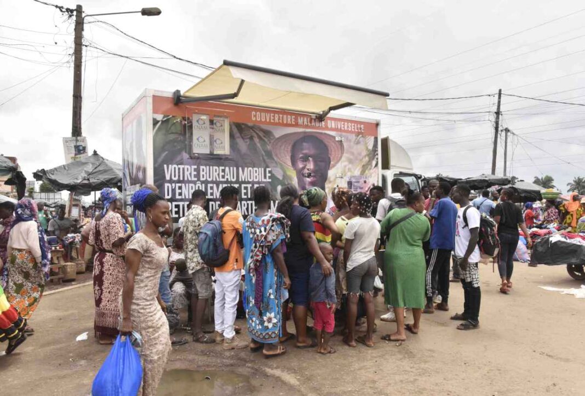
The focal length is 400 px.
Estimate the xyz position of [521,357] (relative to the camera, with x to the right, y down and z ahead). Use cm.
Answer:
(233, 163, 409)

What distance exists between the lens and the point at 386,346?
449cm

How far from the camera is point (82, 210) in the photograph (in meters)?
24.2

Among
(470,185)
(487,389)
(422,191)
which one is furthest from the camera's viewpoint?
(470,185)

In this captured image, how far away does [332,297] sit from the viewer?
4254 millimetres

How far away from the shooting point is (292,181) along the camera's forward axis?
657 cm

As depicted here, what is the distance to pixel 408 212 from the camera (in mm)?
4621

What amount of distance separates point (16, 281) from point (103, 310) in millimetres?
1293

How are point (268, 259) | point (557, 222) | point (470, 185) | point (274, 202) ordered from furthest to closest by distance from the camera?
point (470, 185), point (557, 222), point (274, 202), point (268, 259)

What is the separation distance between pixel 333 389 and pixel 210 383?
111cm

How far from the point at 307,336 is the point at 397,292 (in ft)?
3.90

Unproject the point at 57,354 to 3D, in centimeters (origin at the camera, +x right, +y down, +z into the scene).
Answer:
(-261, 174, 446)

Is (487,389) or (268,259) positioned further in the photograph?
(268,259)

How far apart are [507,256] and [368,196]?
401 cm

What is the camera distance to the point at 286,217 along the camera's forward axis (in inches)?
165

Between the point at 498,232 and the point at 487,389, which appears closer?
the point at 487,389

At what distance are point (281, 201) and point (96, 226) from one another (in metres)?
2.14

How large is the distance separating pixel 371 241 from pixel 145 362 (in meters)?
2.63

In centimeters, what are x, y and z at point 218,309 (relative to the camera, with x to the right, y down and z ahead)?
(-87, 131, 468)

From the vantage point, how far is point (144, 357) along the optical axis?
8.80 feet

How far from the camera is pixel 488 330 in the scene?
4949 millimetres

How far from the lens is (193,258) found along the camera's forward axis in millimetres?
4852
